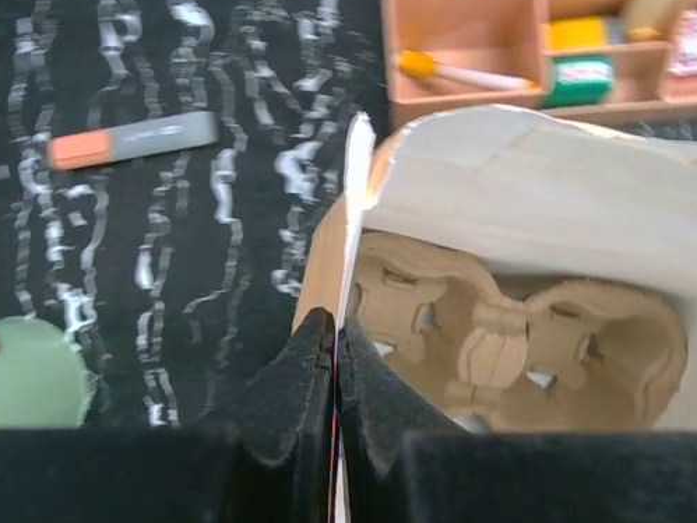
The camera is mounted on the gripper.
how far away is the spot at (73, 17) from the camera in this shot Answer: The z-distance from the camera to the spot at (73, 17) is 0.442m.
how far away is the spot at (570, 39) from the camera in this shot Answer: The z-distance from the camera to the spot at (570, 39) is 0.355m.
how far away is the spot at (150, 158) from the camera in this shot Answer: The z-distance from the camera to the spot at (150, 158) is 0.432m.
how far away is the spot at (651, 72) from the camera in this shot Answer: The z-distance from the camera to the spot at (651, 72) is 0.370m.
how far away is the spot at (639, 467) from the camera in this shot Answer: The z-distance from the camera to the spot at (639, 467) is 0.033m.
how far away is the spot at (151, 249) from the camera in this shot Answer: The z-distance from the camera to the spot at (151, 249) is 0.429m.
